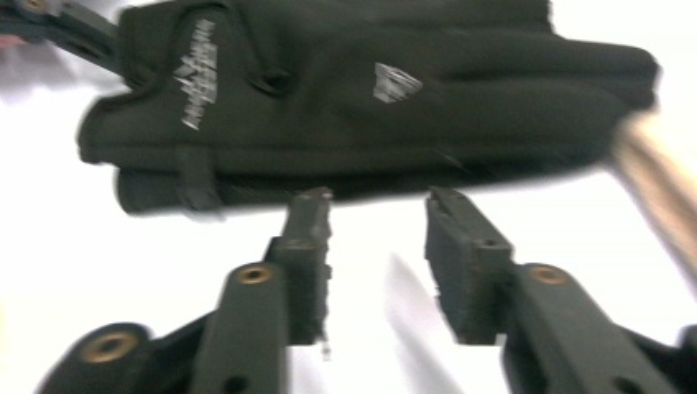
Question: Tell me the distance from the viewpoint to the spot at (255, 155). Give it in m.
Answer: About 0.12 meters

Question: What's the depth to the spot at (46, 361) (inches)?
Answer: About 5 inches

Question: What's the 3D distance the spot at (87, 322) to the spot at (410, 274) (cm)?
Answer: About 12 centimeters

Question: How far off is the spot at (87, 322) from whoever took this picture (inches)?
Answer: About 5 inches

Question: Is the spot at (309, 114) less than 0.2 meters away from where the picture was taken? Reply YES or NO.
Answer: YES

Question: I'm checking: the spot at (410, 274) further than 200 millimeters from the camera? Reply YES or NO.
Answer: NO

